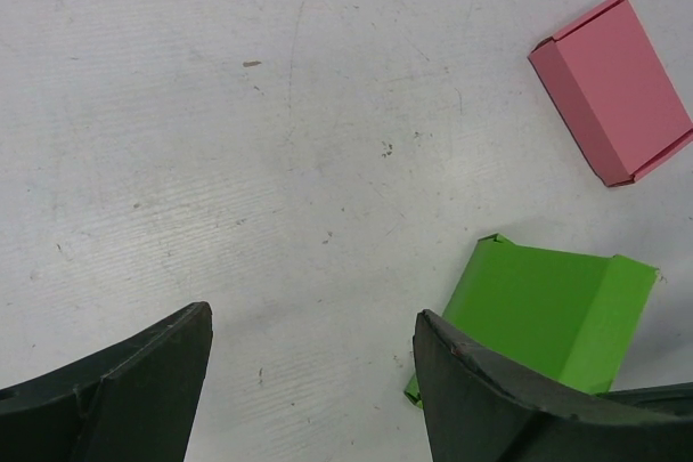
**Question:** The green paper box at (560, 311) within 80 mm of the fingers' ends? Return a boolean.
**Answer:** False

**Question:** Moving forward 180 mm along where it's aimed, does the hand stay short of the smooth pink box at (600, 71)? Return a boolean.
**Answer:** True

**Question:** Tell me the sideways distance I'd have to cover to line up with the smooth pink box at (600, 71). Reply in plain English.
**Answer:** The left/right displacement of the smooth pink box at (600, 71) relative to the tool tip is 210 mm right.

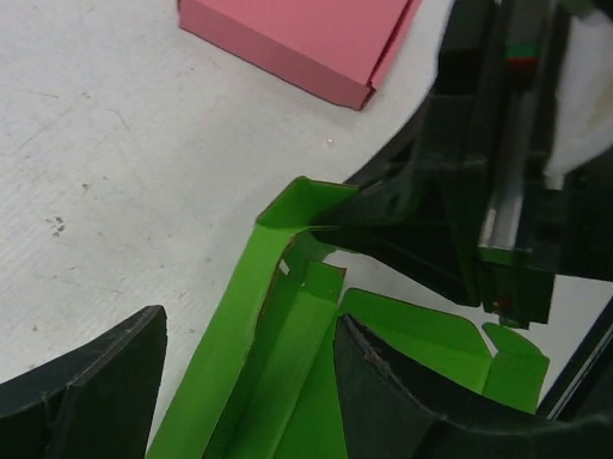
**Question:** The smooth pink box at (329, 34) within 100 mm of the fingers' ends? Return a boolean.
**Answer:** False

